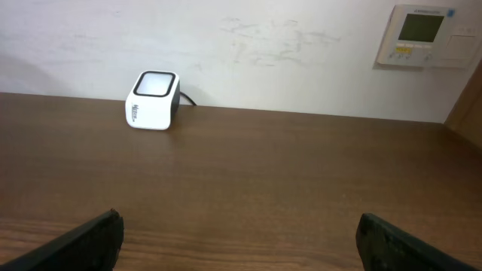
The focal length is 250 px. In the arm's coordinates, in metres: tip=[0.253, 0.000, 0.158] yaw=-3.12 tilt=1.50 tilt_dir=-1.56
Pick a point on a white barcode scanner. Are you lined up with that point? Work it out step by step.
White barcode scanner: pixel (154, 95)
Going straight down, the gripper lands: below the picture
Offset right in the picture ≈ -0.163 m
Offset up in the picture ≈ 0.403 m
Picture right, in the arm's axes = (cos(yaw), sin(yaw)) = (cos(-3.12), sin(-3.12)) = (-1.000, -0.022)
Picture up, in the arm's axes = (-sin(yaw), cos(yaw)) = (0.022, -1.000)
Move = offset right × picture right + offset up × picture up = -0.163 × (-1.000, -0.022) + 0.403 × (0.022, -1.000) = (0.172, -0.399) m
Goal = tip + move = (0.253, 0.000) + (0.172, -0.399) = (0.425, -0.399) m
Distance to move = √(0.172² + (-0.399)²) = 0.434 m
Lined up (within 0.02 m)? 0.434 ≥ 0.02, so no
